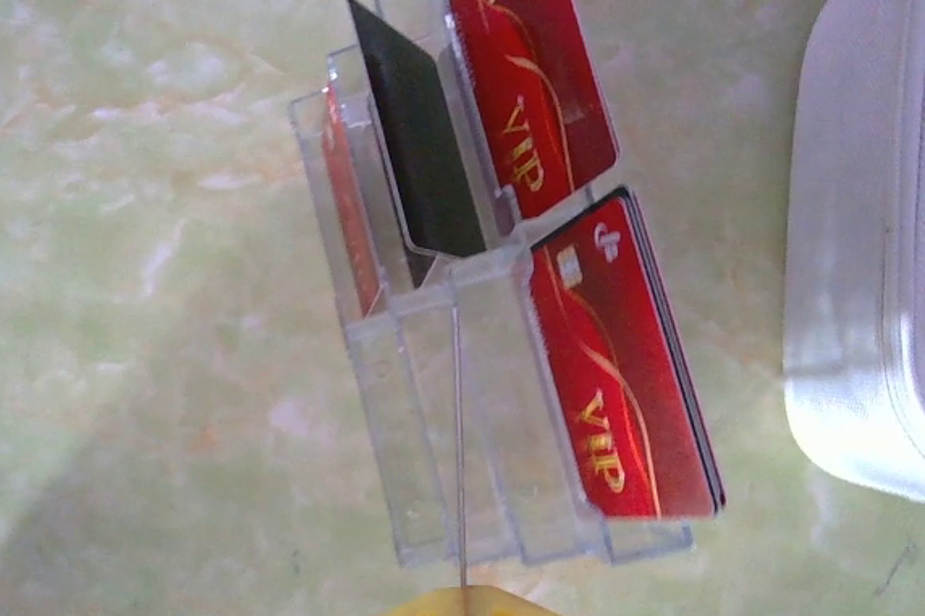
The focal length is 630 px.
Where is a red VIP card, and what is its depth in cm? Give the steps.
Position in the image: (637, 437)
Edges: (575, 220), (661, 516)
Size in the image = sqrt((661 - 575)^2 + (516 - 220)^2) = 308 px
True size: about 8.6 cm
Distance from the camera = focal length * true size / size in the image = 630 * 8.6 / 308 = 17.6 cm
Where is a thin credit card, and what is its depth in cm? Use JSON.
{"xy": [440, 217], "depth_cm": 20.2}
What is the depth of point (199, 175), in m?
0.300
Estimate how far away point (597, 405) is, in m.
0.184
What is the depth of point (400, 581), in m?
0.275
